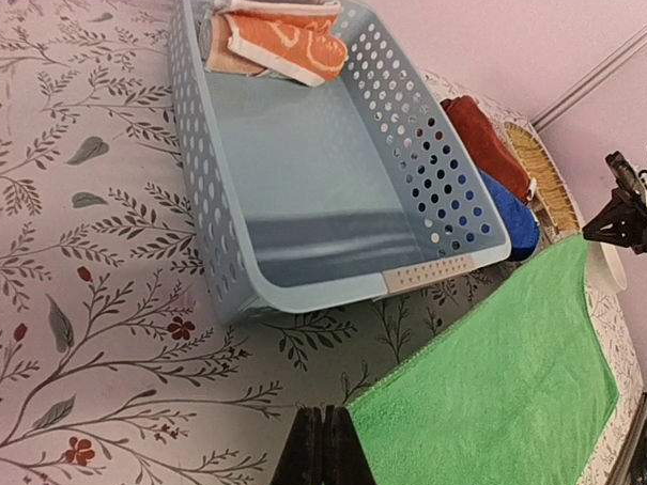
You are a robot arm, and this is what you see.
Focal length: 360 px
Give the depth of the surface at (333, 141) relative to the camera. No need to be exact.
32 cm.
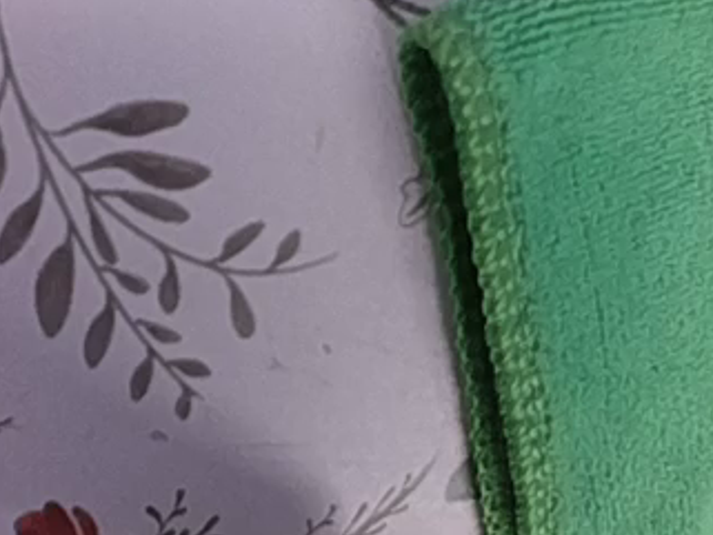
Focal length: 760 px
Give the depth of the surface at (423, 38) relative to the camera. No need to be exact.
8 cm.
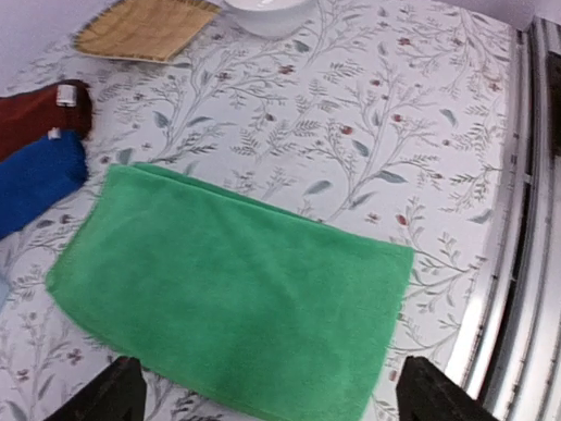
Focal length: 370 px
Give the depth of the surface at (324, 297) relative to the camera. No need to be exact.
26 cm.
